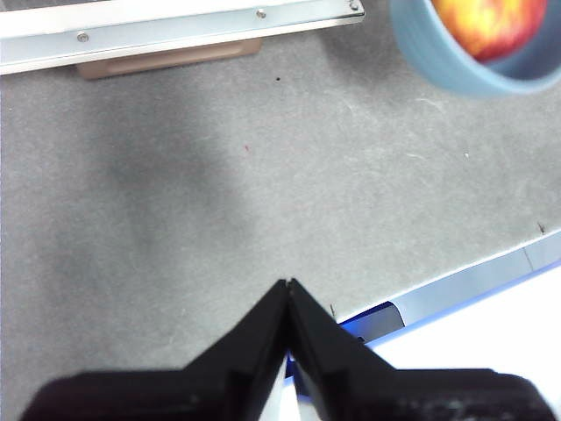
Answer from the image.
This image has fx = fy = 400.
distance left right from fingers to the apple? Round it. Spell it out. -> Right fourteen centimetres.
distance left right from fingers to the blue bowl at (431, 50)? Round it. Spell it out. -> Right nine centimetres.
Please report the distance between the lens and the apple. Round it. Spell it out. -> Twenty-seven centimetres.
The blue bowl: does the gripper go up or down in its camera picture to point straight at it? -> Up.
